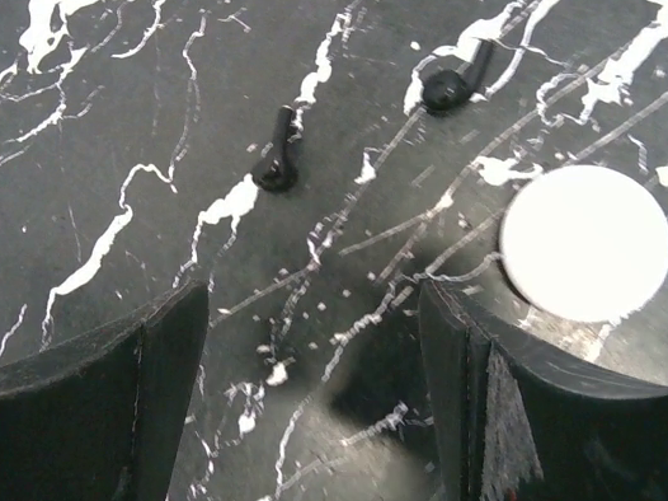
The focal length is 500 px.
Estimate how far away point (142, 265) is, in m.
0.203
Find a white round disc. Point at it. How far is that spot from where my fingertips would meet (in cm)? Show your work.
Where the fingertips would meet: at (312, 288), depth ≈ 14.9 cm
White round disc: at (586, 237), depth ≈ 15.5 cm
Forward = object depth - fingertip depth = 15.5 - 14.9 = 0.6 cm
Right of the fingertips ≈ 8.5 cm
Down from the fingertips ≈ -1.5 cm
Total distance = sqrt(forward^2 + right^2 + down^2) = sqrt(0.6^2 + 8.5^2 + (-1.5)^2) = 8.7 cm
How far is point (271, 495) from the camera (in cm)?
18.4
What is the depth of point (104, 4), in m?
0.218
